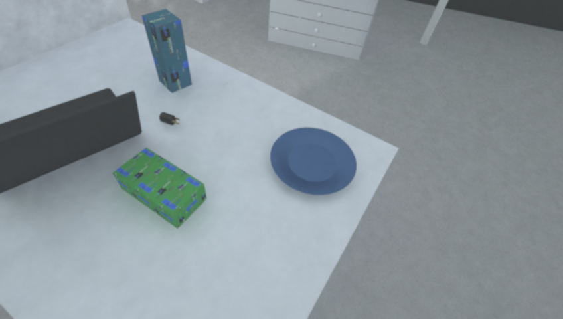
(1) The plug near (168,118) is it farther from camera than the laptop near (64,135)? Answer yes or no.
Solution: yes
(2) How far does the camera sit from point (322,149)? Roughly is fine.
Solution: The depth of point (322,149) is 824 millimetres.
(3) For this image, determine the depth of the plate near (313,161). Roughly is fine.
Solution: The estimated depth of the plate near (313,161) from the camera is 796 millimetres.
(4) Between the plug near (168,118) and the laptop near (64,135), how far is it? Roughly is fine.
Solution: Measured point to point, the laptop near (64,135) and the plug near (168,118) are 253 millimetres apart.
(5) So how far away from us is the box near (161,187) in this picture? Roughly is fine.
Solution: Looking through the camera, the box near (161,187) is about 638 millimetres away.
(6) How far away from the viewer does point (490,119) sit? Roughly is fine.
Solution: The range from the camera to point (490,119) is 2355 millimetres.
